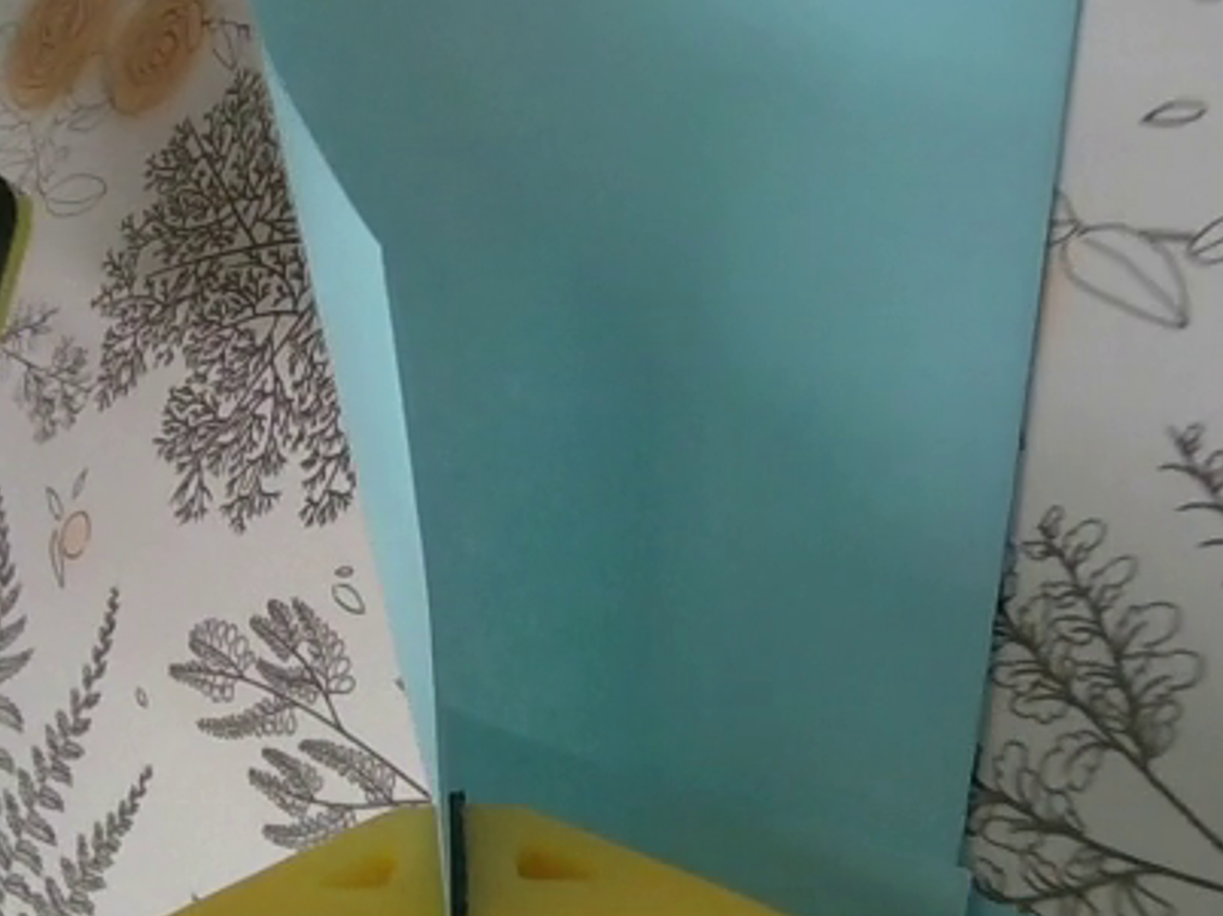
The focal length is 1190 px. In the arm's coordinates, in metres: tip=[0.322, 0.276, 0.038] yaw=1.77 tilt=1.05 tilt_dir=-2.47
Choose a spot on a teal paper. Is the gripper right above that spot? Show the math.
Teal paper: at (679, 156)
Where the gripper would land: (620, 880)
Offset right in the image ≈ 0.018 m
Offset up in the image ≈ 0.070 m
Image right, in the arm's axes = (cos(yaw), sin(yaw)) = (cos(1.77), sin(1.77)) = (-0.198, 0.980)
Image up, in the arm's axes = (-sin(yaw), cos(yaw)) = (-0.980, -0.198)
Move = offset right × image right + offset up × image up = 0.018 × (-0.198, 0.980) + 0.070 × (-0.980, -0.198) = (-0.072, 0.004) m
Goal = tip + move = (0.322, 0.276) + (-0.072, 0.004) = (0.250, 0.280) m
Length of the move = √((-0.072)² + 0.004²) = 0.072 m
Lined up (within 0.02 m)? 0.072 ≥ 0.02, so no
